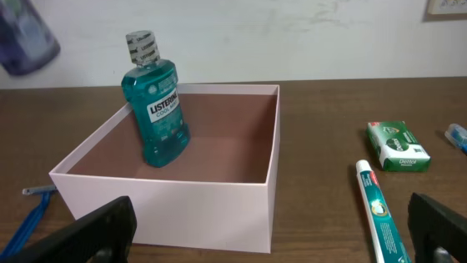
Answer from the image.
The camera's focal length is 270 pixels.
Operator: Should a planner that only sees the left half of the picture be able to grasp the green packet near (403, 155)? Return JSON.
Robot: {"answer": "no"}
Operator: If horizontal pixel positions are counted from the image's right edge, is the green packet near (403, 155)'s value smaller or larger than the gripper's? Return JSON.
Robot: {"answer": "smaller"}
